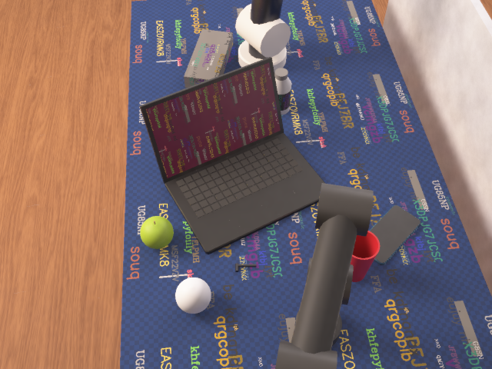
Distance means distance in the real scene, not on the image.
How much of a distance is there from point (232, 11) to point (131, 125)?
0.518 m

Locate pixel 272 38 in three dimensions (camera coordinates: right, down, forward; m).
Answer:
(0.066, -0.361, 1.414)

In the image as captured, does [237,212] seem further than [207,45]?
No

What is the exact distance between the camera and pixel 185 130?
1225 mm

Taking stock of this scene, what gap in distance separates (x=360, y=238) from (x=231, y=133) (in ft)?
1.268

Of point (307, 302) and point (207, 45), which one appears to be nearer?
point (307, 302)

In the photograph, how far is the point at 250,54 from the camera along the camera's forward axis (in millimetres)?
1491

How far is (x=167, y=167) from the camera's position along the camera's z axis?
124.5 centimetres

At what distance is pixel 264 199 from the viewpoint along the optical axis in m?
1.230

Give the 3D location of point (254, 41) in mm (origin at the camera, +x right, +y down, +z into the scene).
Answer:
(22, -356, 1415)

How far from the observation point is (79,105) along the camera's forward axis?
8.158 ft

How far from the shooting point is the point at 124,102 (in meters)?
2.497

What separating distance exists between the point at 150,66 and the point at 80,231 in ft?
2.713

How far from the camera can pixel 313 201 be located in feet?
4.026

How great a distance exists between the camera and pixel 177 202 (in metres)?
1.226

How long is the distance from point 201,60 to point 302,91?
0.894 ft

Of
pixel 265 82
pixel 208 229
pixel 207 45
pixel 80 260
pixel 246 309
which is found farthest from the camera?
pixel 80 260
